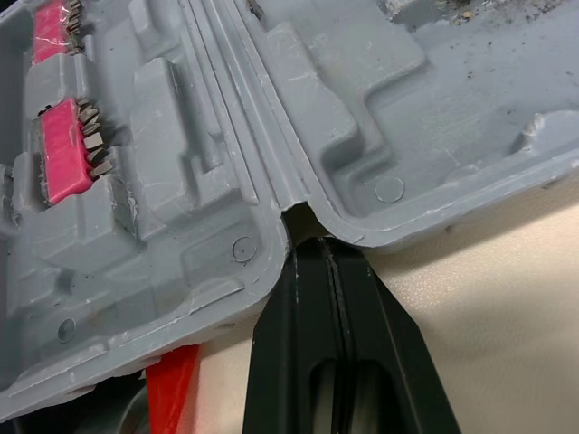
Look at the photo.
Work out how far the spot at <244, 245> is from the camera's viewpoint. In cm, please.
10.3 centimetres
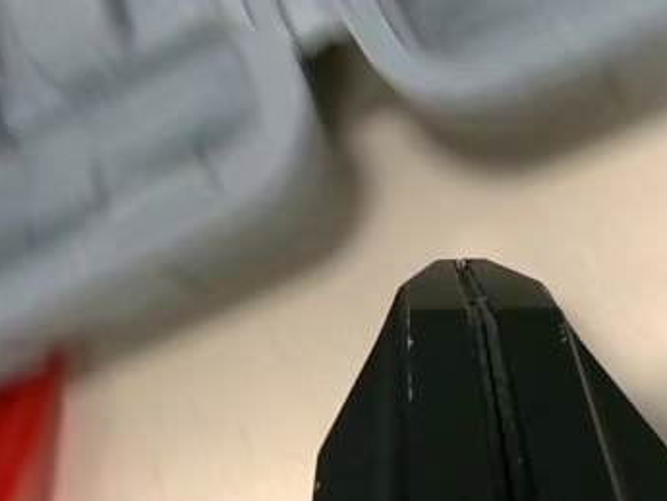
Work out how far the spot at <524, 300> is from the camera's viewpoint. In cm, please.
8.4 centimetres
